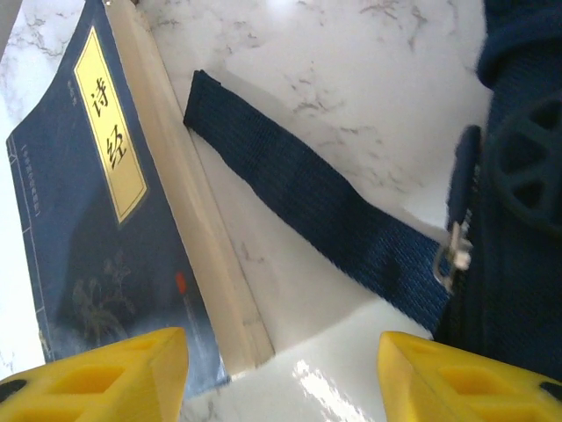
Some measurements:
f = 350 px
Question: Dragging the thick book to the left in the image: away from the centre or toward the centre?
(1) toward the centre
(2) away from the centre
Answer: (2) away from the centre

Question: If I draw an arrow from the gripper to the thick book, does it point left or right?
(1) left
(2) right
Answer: (1) left

